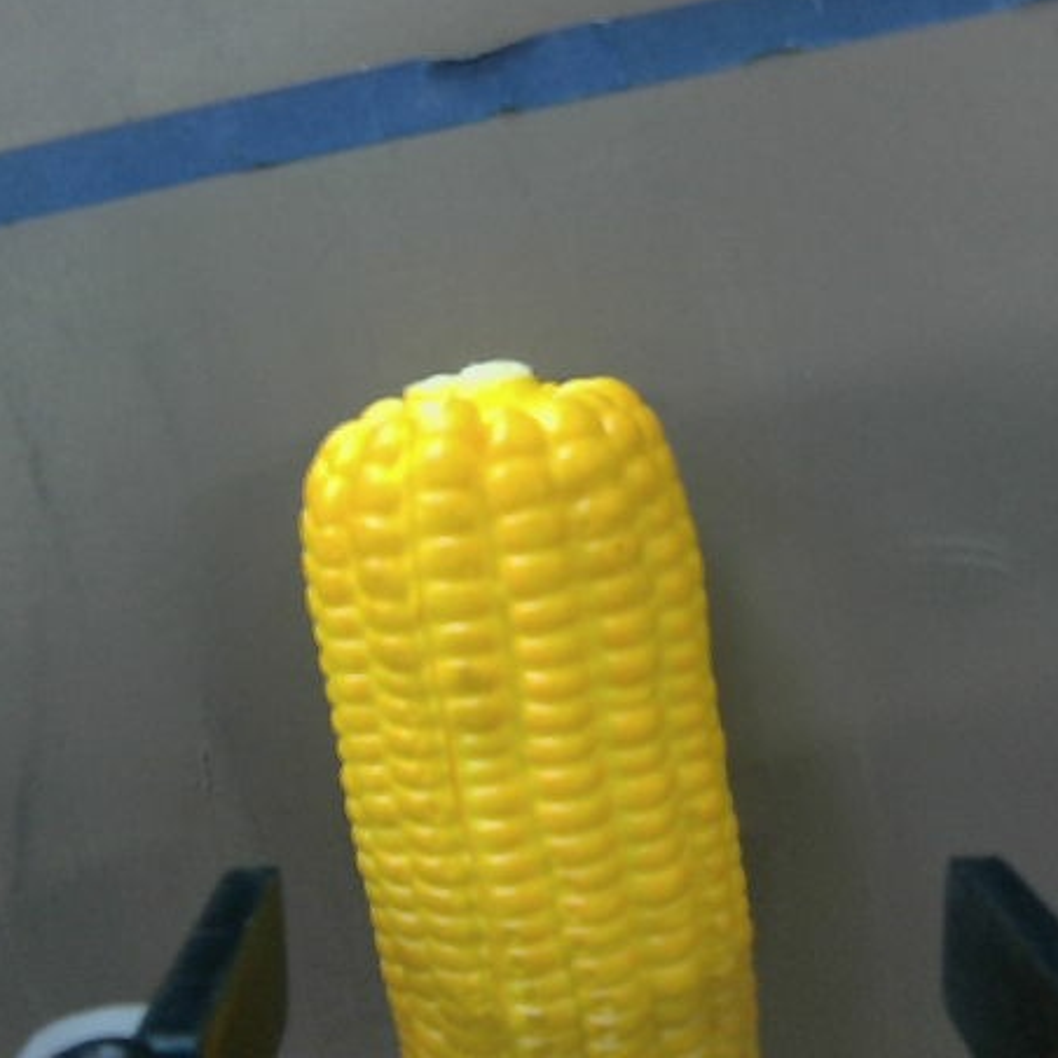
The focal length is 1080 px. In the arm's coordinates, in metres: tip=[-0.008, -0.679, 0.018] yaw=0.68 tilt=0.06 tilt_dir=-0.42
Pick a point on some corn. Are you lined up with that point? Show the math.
Corn: pixel (502, 560)
Where the gripper would land: (605, 888)
Error right in the picture ≈ -0.015 m
Error up in the picture ≈ 0.057 m
Picture right, in the arm's axes = (cos(yaw), sin(yaw)) = (cos(0.68), sin(0.68)) = (0.778, 0.629)
Picture up, in the arm's axes = (-sin(yaw), cos(yaw)) = (-0.629, 0.778)
Move = error right × picture right + error up × picture up = -0.015 × (0.778, 0.629) + 0.057 × (-0.629, 0.778) = (-0.048, 0.035) m
Goal = tip + move = (-0.008, -0.679) + (-0.048, 0.035) = (-0.056, -0.644) m
Distance to move = √((-0.048)² + 0.035²) = 0.059 m
Lined up (within 0.02 m)? 0.059 ≥ 0.02, so no
